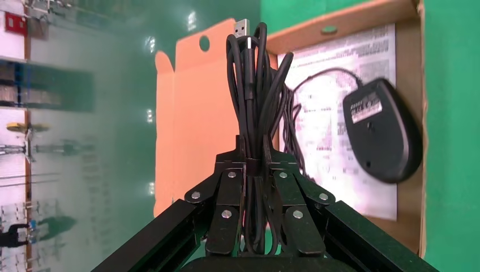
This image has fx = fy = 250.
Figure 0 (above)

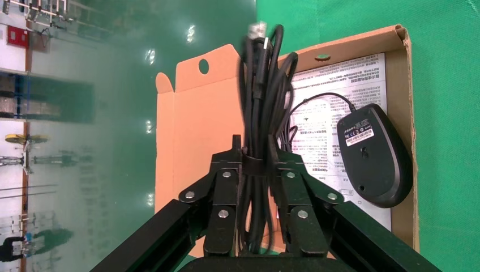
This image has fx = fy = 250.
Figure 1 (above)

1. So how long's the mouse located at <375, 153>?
About 10.6 cm.
